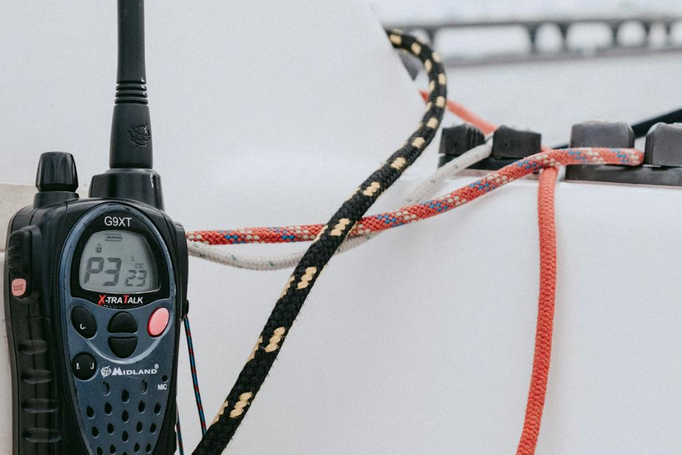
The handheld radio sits 52.2 centimetres from the camera.
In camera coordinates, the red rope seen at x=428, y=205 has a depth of 60.0 centimetres.
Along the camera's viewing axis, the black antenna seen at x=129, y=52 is 56.4 centimetres out.
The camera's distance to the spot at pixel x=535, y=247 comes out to 59.6 centimetres.
